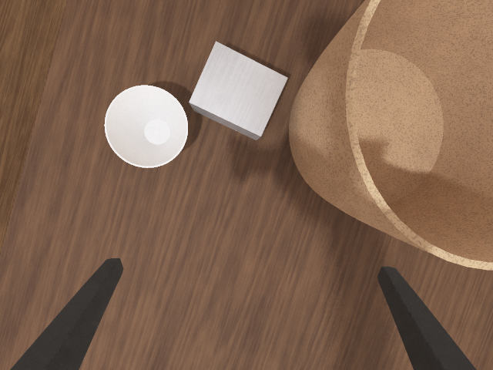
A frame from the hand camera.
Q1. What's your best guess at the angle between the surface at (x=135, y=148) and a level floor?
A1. around 58 degrees

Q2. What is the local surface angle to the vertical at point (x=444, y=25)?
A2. around 3 degrees

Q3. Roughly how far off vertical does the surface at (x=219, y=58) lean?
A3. around 90 degrees

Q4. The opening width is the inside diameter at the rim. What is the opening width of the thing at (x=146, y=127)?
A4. around 77 millimetres

